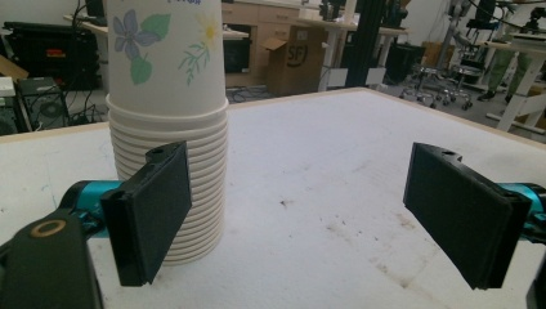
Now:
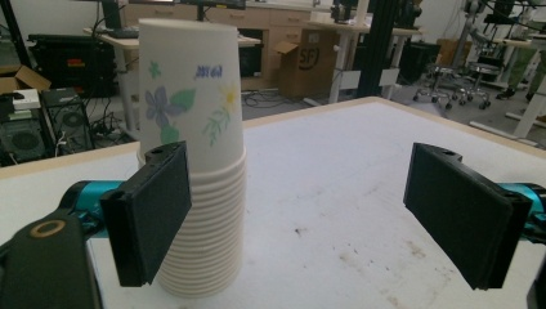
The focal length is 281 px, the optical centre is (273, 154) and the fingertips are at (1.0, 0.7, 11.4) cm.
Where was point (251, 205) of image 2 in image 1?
[235, 178]
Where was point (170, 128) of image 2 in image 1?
[141, 59]
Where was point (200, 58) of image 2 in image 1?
out of view
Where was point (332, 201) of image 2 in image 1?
[320, 176]
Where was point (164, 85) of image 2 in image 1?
[134, 8]
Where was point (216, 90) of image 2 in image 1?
[194, 20]
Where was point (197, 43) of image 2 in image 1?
out of view
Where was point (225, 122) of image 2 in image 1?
[205, 60]
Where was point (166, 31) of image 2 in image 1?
out of view
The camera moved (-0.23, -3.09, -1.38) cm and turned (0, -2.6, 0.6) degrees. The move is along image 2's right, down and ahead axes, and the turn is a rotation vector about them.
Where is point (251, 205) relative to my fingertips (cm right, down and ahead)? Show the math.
Match in image 1: (235, 178)
Lens distortion: small
With the camera's turn undone = (235, 178) rotated by (0, 2.6, -0.6) degrees = (248, 178)
Shift in y = 178 - 205 = -27 px
Pixels from centre = 178 - 154 = 24 px
Depth = (focal length · move down - pixels from centre · move ahead) / shift = (281 · (-3.09) - 24 · (-1.38)) / (-27) = (-868.29 - (-33.12)) / (-27) = -835.17 / (-27) = 30.9 cm
Right of the camera = (x - centre x) · depth / focal length = (251 - 273) · 30.9 / 281 = -2.4 cm
Down from the camera = (y - centre y) · depth / focal length = (205 - 154) · 30.9 / 281 = 5.6 cm
Offset = (right, down, depth) - fingertips = (-2.4, 5.6, 30.9) - (1.0, 0.7, 11.4) = (-3.4, 4.9, 19.5) cm
Between the fingers? no
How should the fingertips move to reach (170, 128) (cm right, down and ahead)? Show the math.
Match in image 1: (141, 59)
Lens distortion: small
With the camera's turn undone = (141, 59) rotated by (0, 2.6, -0.6) degrees = (155, 62)
Shift in y = 62 - 128 = -66 px
Pixels from centre = 62 - 154 = -92 px
Depth = (focal length · move down - pixels from centre · move ahead) / shift = (281 · (-3.09) - (-92) · (-1.38)) / (-66) = (-868.29 - 126.96) / (-66) = -995.25 / (-66) = 15.1 cm
Right of the camera = (x - centre x) · depth / focal length = (170 - 273) · 15.1 / 281 = -5.5 cm
Down from the camera = (y - centre y) · depth / focal length = (128 - 154) · 15.1 / 281 = -1.4 cm
Offset = (right, down, depth) - fingertips = (-5.5, -1.4, 15.1) - (1.0, 0.7, 11.4) = (-6.5, -2.1, 3.7) cm
Between the fingers? no
